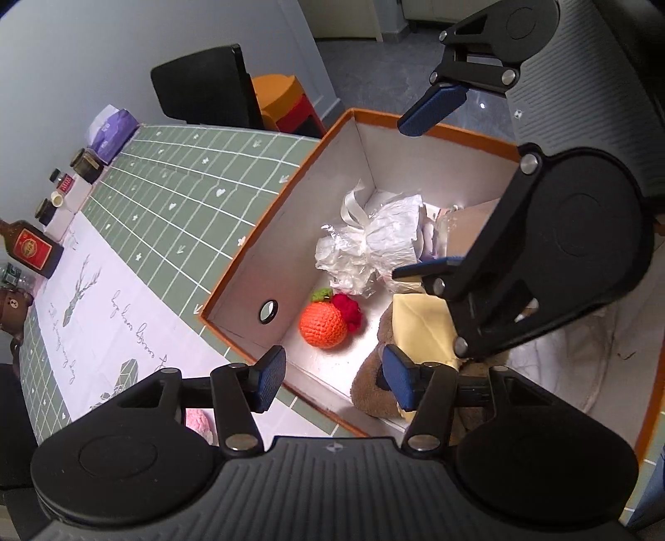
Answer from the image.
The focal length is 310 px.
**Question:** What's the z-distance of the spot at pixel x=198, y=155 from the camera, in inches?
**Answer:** ~18.8 in

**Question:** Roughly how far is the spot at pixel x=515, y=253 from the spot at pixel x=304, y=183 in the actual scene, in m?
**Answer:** ~0.168 m

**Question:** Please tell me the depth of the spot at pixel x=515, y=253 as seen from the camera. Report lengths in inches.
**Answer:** ~3.9 in

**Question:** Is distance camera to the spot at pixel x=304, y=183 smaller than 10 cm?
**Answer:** no

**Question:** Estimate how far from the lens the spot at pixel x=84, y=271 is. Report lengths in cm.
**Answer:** ~47.4 cm

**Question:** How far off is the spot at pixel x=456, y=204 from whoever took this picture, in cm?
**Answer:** ~28.6 cm

